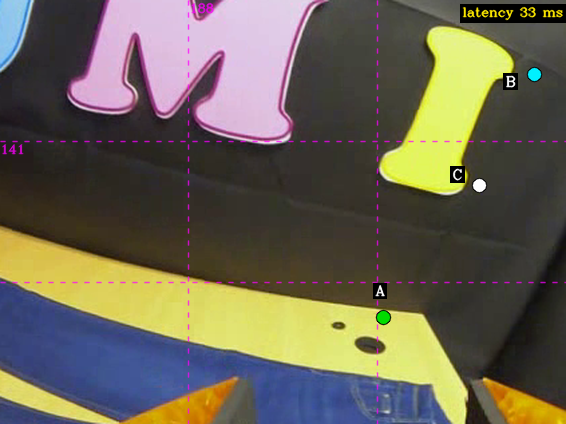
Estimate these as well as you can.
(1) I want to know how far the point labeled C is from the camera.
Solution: approx. 29.3 in
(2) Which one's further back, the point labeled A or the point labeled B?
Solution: the point labeled A
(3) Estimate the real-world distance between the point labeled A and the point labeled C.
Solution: approx. 14.0 in
